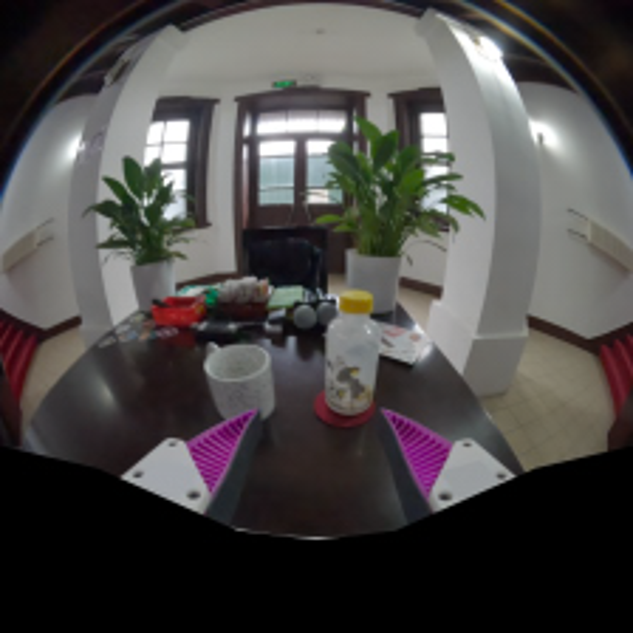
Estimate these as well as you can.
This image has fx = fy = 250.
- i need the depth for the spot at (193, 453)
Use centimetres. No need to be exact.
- Roughly 9 centimeters.
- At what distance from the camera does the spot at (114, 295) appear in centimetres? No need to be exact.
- Roughly 110 centimeters.
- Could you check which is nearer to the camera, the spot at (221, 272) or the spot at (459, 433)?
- The spot at (459, 433).
